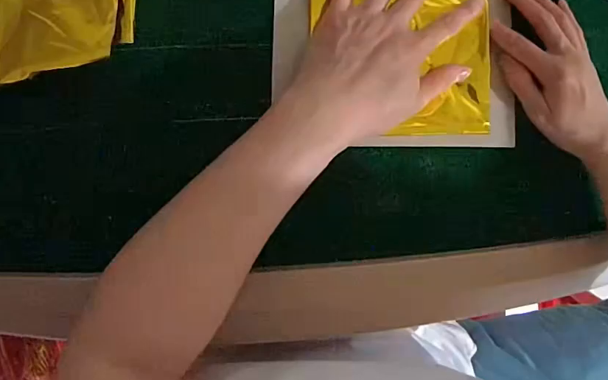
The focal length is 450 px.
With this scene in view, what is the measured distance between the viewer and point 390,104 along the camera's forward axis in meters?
0.289

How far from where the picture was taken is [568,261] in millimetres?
346

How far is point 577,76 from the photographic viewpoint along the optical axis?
294 mm

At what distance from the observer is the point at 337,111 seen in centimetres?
27.0

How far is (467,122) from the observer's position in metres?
0.321

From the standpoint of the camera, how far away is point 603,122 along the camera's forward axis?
11.53 inches

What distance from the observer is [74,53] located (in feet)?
0.868
